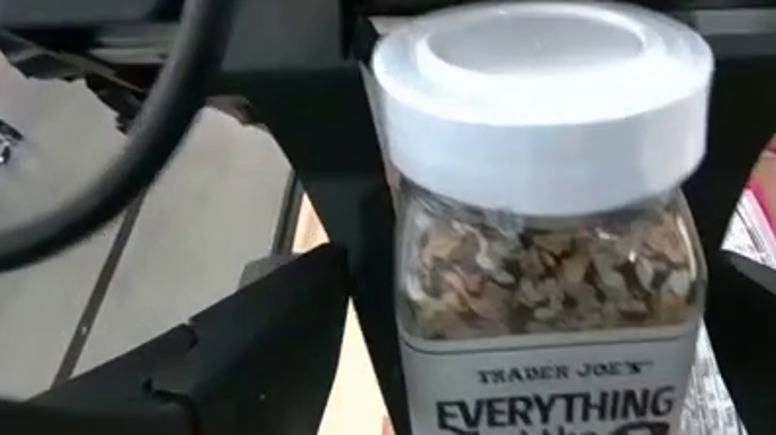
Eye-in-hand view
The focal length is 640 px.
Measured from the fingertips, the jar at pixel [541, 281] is 3.0 cm away.
